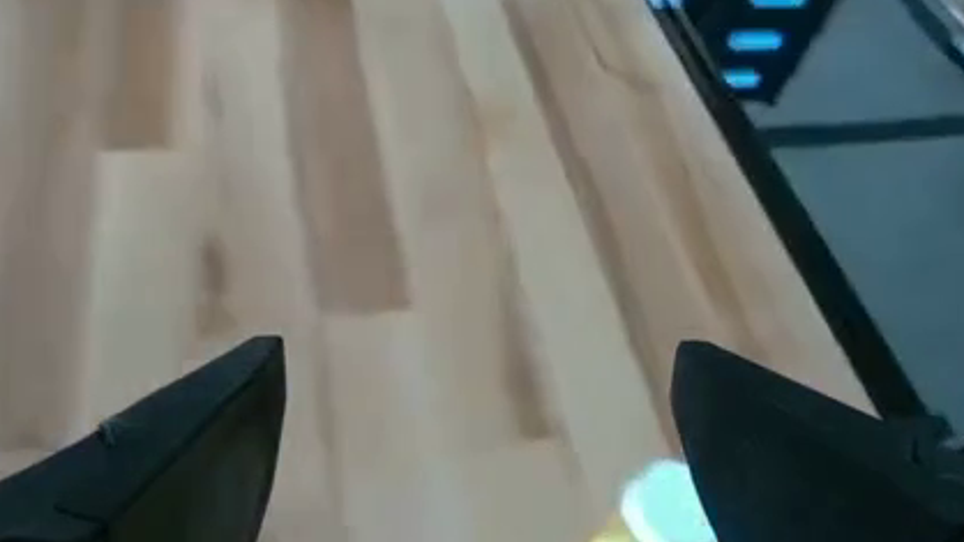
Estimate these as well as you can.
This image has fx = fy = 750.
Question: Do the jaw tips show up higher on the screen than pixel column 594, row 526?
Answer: Yes.

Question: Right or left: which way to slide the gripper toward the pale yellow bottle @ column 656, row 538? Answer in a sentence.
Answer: To line up with the pale yellow bottle @ column 656, row 538, the gripper must shift right.

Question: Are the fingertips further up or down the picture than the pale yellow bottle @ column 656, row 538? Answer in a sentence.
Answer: In the picture, the fingertips appear further up.

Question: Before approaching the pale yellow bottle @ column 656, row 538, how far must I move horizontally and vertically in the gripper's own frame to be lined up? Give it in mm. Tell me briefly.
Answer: You'd move 54 mm to the right and 94 mm down.

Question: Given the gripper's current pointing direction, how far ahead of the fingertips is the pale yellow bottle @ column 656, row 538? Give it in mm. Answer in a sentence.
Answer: The fingertips would draw even with the pale yellow bottle @ column 656, row 538 after a forward move of 73 mm.

